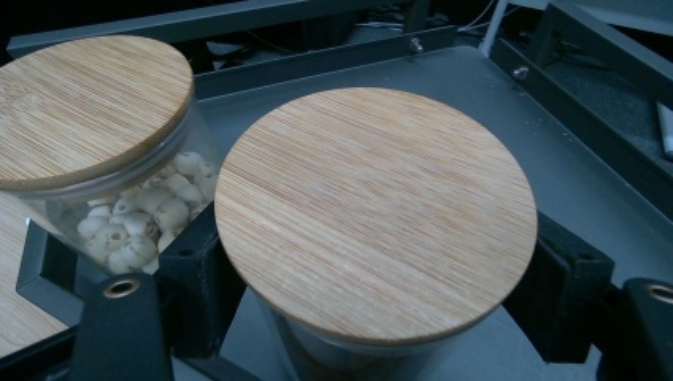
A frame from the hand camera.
Confirm or deny: the bamboo lid is wider than 4 centimetres. (Y/N)
Answer:
Y
